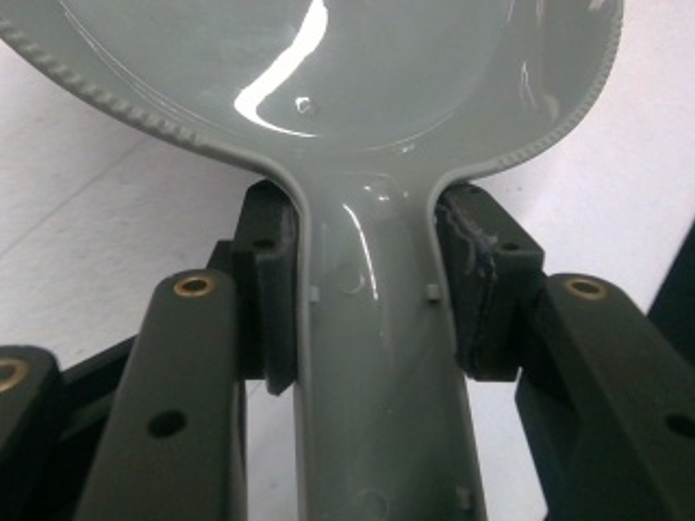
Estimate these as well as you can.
- Figure out whether the point at (437, 118) or the point at (181, 166) is nearer the camera.
- The point at (437, 118)
- what depth is the point at (672, 87) at
(in centimetres)
- About 25.1 centimeters
- How far does the point at (483, 341) lie from the point of view of this shot? (in centimetres)
- About 8.4 centimeters
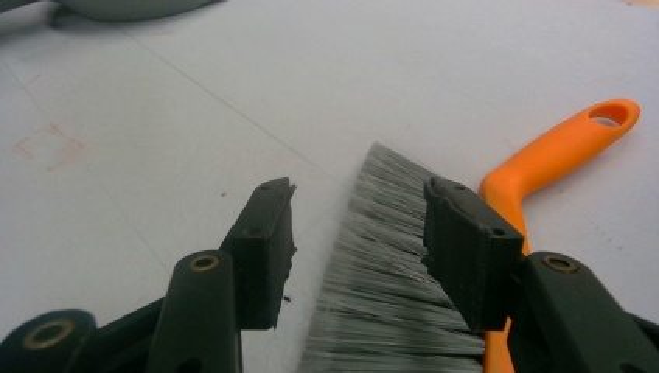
- Figure out whether the point at (597, 38) or the point at (261, 319) is nearer the camera.
- The point at (261, 319)
- what depth is the point at (272, 104) at
(in centimetres)
- About 23.0 centimeters
- How far does the point at (246, 44) lie from the point of view of this shot? (in centimetres)
- About 28.1 centimeters
